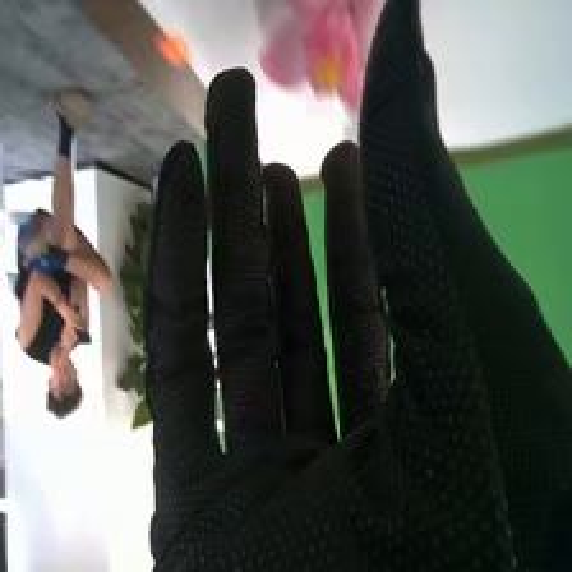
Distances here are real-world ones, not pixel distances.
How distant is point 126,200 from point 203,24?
10.120 ft

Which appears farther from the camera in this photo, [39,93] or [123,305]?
[123,305]

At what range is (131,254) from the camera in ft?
9.301

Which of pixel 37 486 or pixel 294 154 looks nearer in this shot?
pixel 294 154

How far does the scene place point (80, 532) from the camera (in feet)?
7.914

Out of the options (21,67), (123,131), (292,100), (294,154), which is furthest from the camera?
(123,131)

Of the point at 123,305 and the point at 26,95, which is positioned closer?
the point at 26,95

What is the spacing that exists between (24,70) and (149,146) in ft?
2.886

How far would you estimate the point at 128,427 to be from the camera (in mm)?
2733

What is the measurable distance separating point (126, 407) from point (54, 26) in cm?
195.0

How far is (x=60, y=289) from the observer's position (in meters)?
1.851

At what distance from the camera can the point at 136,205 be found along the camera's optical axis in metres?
2.903

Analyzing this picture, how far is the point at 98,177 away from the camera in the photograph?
2532 millimetres

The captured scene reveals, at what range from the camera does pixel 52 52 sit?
1.497 m

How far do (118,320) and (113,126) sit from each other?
108.1 cm

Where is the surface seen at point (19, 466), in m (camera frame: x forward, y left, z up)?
(2.463, 2.316, -0.880)

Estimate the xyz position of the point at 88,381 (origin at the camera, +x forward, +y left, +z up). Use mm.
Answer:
(2474, 1736, -475)

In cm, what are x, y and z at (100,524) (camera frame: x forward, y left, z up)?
(240.7, 158.3, -114.1)

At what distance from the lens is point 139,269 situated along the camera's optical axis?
2.846m

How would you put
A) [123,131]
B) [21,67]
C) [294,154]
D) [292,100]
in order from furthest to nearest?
[123,131] → [21,67] → [294,154] → [292,100]

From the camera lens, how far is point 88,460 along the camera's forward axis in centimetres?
243.9

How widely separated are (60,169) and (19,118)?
15.19 inches

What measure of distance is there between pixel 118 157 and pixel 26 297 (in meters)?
0.938
